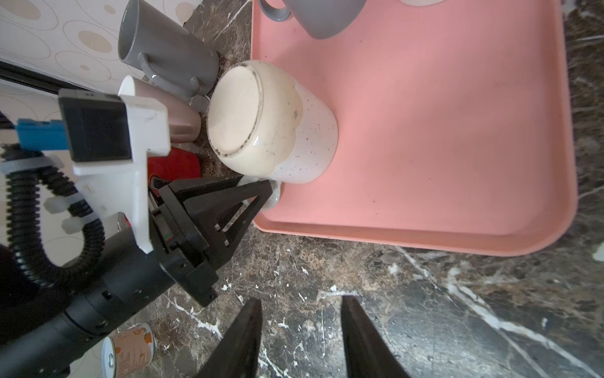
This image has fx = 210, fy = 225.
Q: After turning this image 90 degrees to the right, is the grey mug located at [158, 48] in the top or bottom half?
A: Top
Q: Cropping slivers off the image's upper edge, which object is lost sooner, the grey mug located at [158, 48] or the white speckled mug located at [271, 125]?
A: The grey mug
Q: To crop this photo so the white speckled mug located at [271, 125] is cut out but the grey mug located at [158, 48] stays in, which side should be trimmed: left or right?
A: Right
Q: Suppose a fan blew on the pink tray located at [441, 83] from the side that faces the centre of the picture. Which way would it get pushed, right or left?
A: Right
